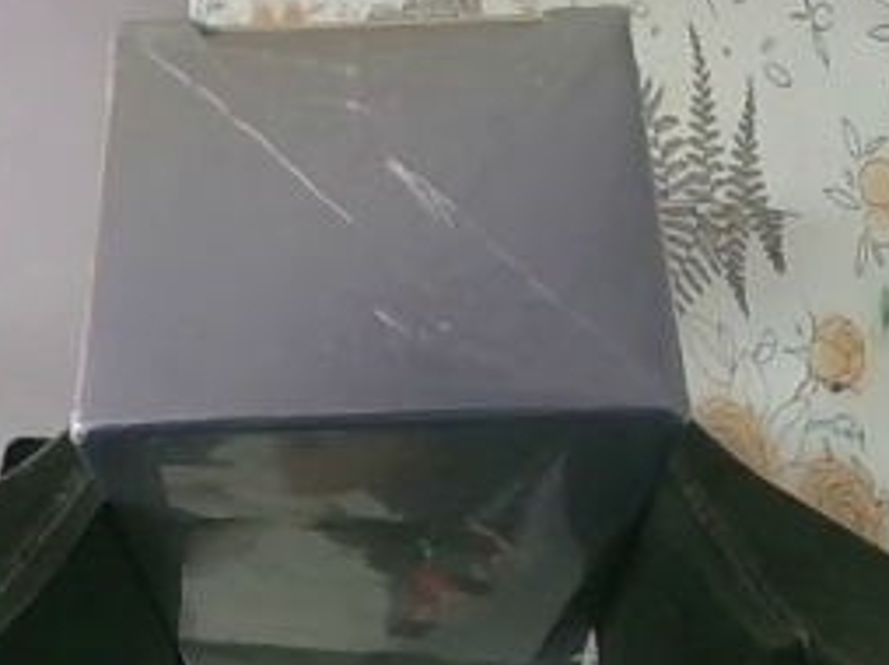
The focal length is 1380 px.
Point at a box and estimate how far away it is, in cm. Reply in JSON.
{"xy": [383, 407], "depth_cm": 9.7}
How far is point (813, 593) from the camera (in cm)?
8.4
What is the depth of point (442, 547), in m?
0.117
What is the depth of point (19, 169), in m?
0.798
